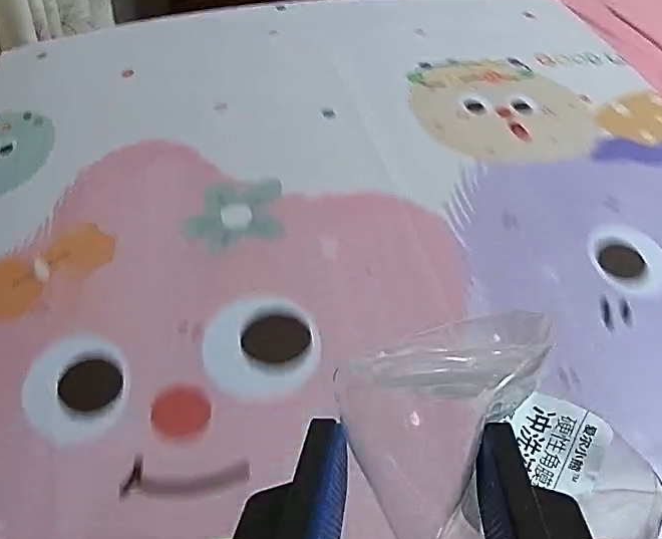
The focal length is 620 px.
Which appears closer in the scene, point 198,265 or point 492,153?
point 198,265

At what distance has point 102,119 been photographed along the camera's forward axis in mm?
515

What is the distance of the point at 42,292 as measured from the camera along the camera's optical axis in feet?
1.281

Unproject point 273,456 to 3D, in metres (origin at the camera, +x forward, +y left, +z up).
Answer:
(0.324, 0.033, -0.100)

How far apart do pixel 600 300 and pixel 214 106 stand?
35.6 centimetres

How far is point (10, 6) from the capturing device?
68.5cm

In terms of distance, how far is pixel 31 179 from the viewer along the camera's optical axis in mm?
464

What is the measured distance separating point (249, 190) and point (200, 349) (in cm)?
14.0

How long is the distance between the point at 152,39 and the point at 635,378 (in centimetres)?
55.6

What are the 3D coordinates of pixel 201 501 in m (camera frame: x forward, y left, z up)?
(0.306, 0.071, -0.121)

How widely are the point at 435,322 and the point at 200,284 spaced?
15.4 centimetres

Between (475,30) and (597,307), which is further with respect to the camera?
(475,30)

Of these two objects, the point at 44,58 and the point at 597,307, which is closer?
the point at 597,307

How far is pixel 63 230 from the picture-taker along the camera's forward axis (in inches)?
16.86

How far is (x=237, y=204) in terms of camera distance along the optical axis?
447mm

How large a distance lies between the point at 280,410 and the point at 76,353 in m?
0.135

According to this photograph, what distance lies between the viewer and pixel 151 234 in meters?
0.427

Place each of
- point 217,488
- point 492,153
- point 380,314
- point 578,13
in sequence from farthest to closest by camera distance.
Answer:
point 578,13 > point 492,153 > point 380,314 > point 217,488

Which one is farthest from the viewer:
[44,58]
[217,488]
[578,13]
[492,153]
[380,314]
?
[578,13]

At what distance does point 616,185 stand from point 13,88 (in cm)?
58.2

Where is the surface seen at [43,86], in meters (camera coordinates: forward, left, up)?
(0.554, 0.292, 0.181)

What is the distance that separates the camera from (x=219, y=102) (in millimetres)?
530

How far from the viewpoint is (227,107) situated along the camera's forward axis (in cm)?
52.3
